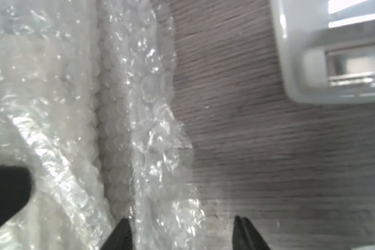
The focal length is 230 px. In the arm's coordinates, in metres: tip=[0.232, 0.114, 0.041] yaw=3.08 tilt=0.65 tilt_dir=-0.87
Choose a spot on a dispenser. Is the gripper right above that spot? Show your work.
Dispenser: pixel (371, 29)
Where the gripper would land: (219, 197)
Gap right in the image ≈ 0.059 m
Gap up in the image ≈ 0.070 m
Image right, in the arm's axes = (cos(yaw), sin(yaw)) = (cos(3.08), sin(3.08)) = (-0.998, 0.062)
Image up, in the arm's axes = (-sin(yaw), cos(yaw)) = (-0.062, -0.998)
Move = gap right × image right + gap up × image up = 0.059 × (-0.998, 0.062) + 0.070 × (-0.062, -0.998) = (-0.063, -0.066) m
Goal = tip + move = (0.232, 0.114) + (-0.063, -0.066) = (0.169, 0.048) m
Distance to move = √((-0.063)² + (-0.066)²) = 0.091 m
Lined up (within 0.02 m)? 0.091 ≥ 0.02, so no
